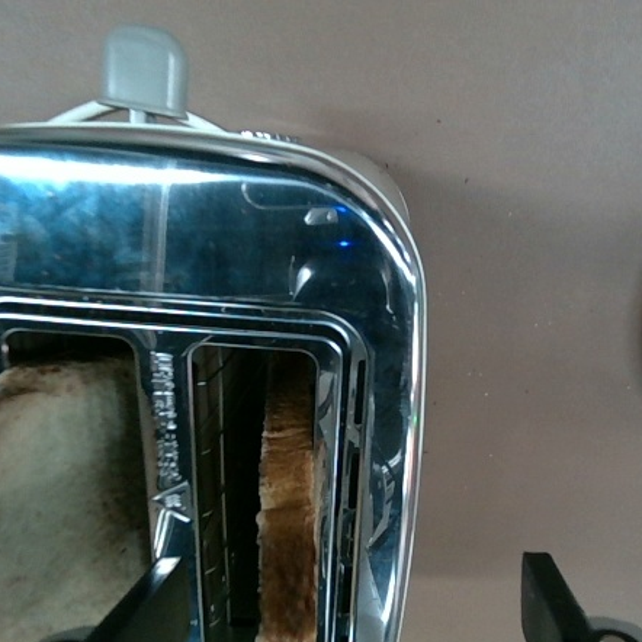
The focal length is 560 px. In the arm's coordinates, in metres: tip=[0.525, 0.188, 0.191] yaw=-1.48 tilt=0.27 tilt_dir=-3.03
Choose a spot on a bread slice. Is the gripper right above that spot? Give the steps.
Bread slice: pixel (288, 522)
Going straight down, the gripper lands at: (361, 529)
Error right in the picture ≈ -0.020 m
Error up in the picture ≈ 0.014 m
Picture right, in the arm's axes = (cos(yaw), sin(yaw)) = (cos(-1.48), sin(-1.48)) = (0.091, -0.996)
Picture up, in the arm's axes = (-sin(yaw), cos(yaw)) = (0.996, 0.091)
Move = error right × picture right + error up × picture up = -0.020 × (0.091, -0.996) + 0.014 × (0.996, 0.091) = (0.012, 0.021) m
Goal = tip + move = (0.525, 0.188) + (0.012, 0.021) = (0.537, 0.209) m
Length of the move = √(0.012² + 0.021²) = 0.024 m
Lined up (within 0.02 m)? 0.024 ≥ 0.02, so no
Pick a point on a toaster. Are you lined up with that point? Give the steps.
Toaster: pixel (164, 238)
Going straight down, the gripper lands at: (361, 529)
Error right in the picture ≈ -0.047 m
Error up in the picture ≈ 0.094 m
Picture right, in the arm's axes = (cos(yaw), sin(yaw)) = (cos(-1.48), sin(-1.48)) = (0.091, -0.996)
Picture up, in the arm's axes = (-sin(yaw), cos(yaw)) = (0.996, 0.091)
Move = error right × picture right + error up × picture up = -0.047 × (0.091, -0.996) + 0.094 × (0.996, 0.091) = (0.089, 0.055) m
Goal = tip + move = (0.525, 0.188) + (0.089, 0.055) = (0.614, 0.243) m
Length of the move = √(0.089² + 0.055²) = 0.105 m
Lined up (within 0.02 m)? 0.105 ≥ 0.02, so no
